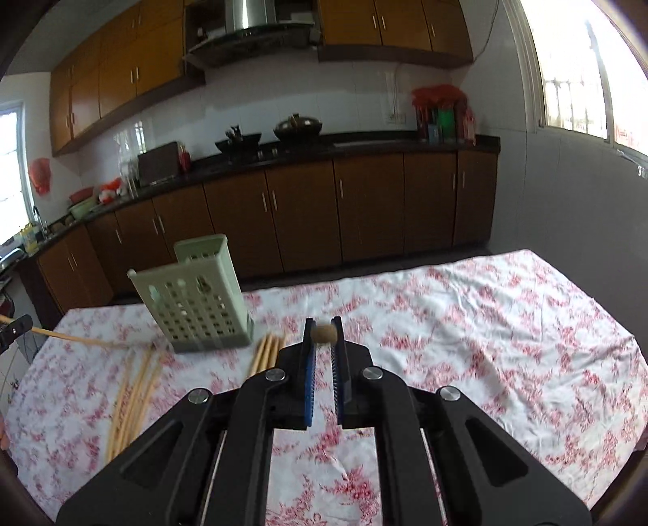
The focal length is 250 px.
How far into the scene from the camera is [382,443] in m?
0.052

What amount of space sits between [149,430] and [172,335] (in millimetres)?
294

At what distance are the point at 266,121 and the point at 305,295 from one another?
5.460 feet

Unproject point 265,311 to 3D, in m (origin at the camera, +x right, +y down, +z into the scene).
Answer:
(-0.090, 0.075, 0.378)

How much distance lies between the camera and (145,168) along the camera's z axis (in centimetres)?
154.7

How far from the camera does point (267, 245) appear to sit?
146.9 cm

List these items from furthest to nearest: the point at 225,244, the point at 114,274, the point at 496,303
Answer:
the point at 114,274 > the point at 496,303 > the point at 225,244

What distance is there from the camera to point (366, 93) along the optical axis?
1.548 metres

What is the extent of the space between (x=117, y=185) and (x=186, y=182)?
1.075 m

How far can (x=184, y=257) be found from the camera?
295 mm

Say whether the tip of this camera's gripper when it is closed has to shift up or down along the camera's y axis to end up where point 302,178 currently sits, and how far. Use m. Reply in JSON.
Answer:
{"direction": "up", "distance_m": 0.495}

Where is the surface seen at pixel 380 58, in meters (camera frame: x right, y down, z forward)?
(0.418, -1.510, 1.356)

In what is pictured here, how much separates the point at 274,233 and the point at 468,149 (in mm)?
1326

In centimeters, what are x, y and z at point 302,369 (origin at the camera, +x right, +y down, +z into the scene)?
(-0.8, 3.8, 8.4)

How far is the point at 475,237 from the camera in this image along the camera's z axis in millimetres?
1570

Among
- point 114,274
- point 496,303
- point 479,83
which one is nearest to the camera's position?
point 496,303

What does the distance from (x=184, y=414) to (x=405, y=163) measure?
1476mm

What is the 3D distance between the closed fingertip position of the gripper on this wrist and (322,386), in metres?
0.159

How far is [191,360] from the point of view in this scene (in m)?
0.293

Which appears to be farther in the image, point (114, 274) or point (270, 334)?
point (114, 274)

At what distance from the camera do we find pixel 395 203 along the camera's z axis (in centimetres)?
141.2

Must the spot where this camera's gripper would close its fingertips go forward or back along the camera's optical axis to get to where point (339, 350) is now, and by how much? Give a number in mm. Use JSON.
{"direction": "back", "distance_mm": 36}

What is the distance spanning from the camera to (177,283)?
9.83 inches

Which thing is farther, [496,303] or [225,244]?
[496,303]

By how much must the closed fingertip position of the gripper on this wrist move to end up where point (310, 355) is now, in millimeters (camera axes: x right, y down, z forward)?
(-6, -1, -37)

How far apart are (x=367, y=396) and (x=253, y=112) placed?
1946mm
